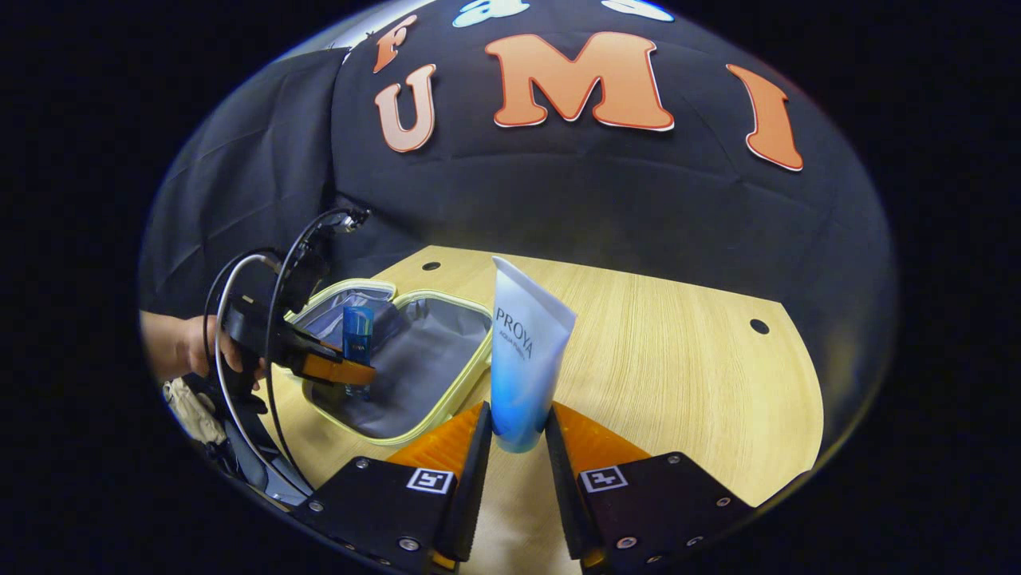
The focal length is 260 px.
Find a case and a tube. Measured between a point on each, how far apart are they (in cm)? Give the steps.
Case: pixel (434, 330), depth ~ 43.9 cm
Tube: pixel (533, 318), depth ~ 9.8 cm
Gap across the image ~ 16.3 cm
Depth gap = 43.9 - 9.8 = 34.1 cm
Straight-line distance = sqrt(gap across the image**2 + depth gap**2) = sqrt(16.3**2 + 34.1**2) = 37.8 cm
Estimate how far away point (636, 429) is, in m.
0.25
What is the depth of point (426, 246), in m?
0.80
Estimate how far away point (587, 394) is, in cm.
31.0
